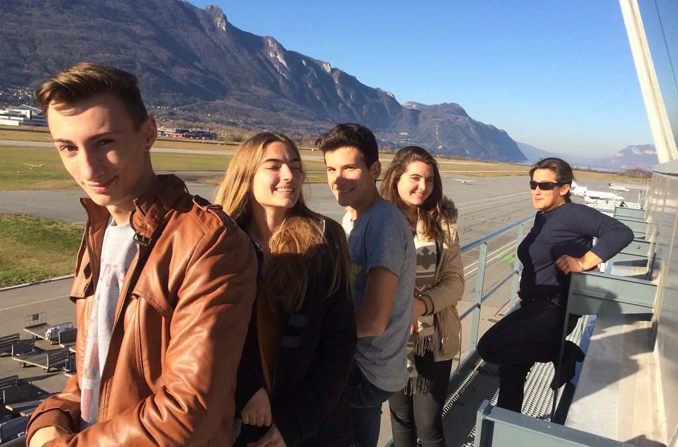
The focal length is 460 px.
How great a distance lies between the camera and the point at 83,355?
1237mm

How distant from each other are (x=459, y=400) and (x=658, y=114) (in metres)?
4.37

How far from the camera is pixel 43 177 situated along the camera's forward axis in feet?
125

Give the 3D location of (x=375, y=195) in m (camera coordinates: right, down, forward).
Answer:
(0.17, -0.14, 2.20)

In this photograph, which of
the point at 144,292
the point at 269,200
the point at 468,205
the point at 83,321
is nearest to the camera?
the point at 144,292

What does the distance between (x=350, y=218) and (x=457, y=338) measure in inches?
38.2

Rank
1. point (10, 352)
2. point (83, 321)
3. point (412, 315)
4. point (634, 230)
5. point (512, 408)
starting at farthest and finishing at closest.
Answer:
point (10, 352), point (634, 230), point (512, 408), point (412, 315), point (83, 321)

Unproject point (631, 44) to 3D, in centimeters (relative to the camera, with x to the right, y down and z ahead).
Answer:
(356, -218, 559)

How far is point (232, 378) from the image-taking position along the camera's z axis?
113 cm

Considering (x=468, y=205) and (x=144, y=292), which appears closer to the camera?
(x=144, y=292)

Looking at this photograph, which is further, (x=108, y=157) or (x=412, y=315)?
(x=412, y=315)

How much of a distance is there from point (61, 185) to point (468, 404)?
39680 millimetres

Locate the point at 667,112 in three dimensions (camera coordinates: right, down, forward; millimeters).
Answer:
(2605, -883, 3643)

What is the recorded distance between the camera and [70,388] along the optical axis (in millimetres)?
1299

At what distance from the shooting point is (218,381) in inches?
41.1

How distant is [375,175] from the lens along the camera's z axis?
7.41 feet

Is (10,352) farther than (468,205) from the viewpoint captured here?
No

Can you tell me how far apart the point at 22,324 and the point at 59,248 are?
8.11 metres

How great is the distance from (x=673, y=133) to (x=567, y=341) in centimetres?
160

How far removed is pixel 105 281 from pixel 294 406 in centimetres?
67

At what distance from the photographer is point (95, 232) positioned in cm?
128

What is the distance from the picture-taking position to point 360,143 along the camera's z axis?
2.18 m

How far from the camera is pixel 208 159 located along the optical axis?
61.8 meters
